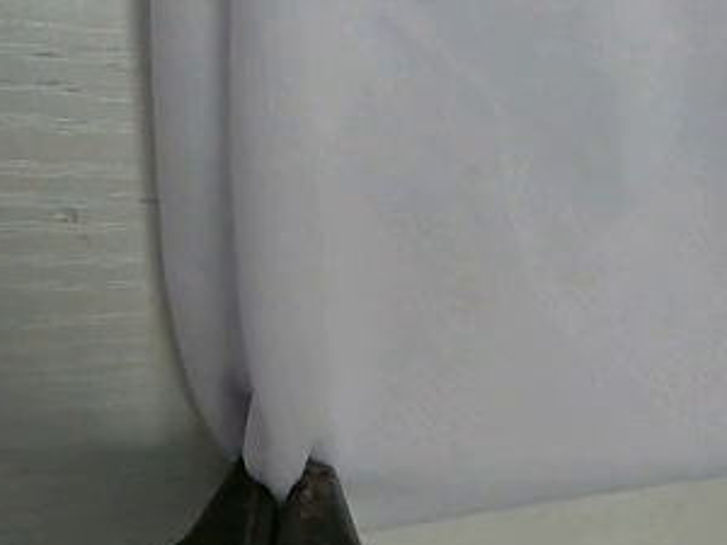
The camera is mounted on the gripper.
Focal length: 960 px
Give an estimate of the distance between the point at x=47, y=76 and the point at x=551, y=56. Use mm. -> 74 millimetres
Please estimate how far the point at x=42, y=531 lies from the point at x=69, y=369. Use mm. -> 25 millimetres
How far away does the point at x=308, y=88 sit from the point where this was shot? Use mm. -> 128 millimetres
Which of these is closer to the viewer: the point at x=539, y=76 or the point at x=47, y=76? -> the point at x=47, y=76
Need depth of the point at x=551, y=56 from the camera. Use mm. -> 147 millimetres
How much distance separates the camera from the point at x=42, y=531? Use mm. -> 131 millimetres
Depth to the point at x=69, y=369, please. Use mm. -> 126 millimetres
